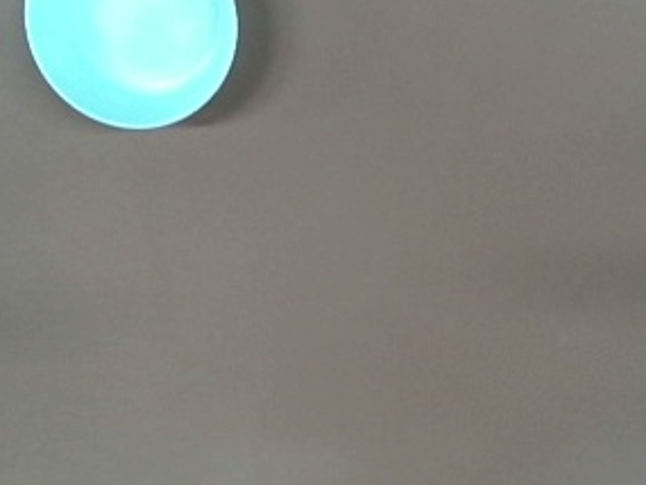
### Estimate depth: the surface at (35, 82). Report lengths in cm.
55.2 cm.

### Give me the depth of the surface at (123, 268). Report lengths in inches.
That's 23.3 in.

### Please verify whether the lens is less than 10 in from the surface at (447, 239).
No

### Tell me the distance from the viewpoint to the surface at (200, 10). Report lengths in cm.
The depth is 52.7 cm.

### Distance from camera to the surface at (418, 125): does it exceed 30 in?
No

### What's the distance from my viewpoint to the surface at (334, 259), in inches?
I'd say 22.8 in.

